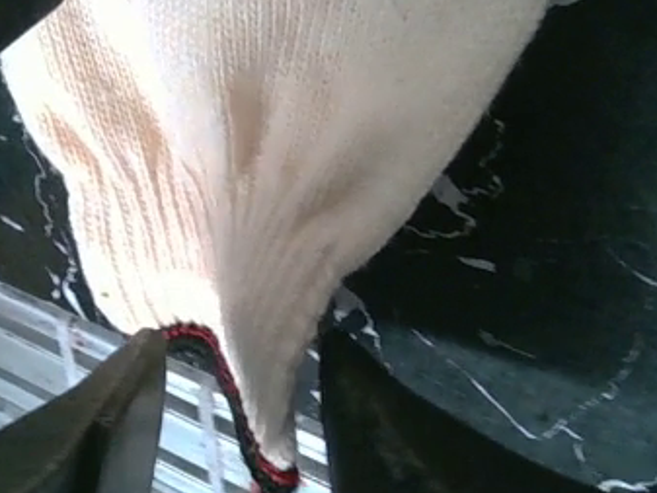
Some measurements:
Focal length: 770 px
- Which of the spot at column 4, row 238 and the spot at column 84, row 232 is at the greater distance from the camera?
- The spot at column 4, row 238
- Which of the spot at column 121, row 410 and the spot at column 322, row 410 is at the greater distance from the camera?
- The spot at column 322, row 410
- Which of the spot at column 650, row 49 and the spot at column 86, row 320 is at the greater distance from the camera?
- The spot at column 86, row 320
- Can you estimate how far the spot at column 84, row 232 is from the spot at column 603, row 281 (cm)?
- 10.0 cm
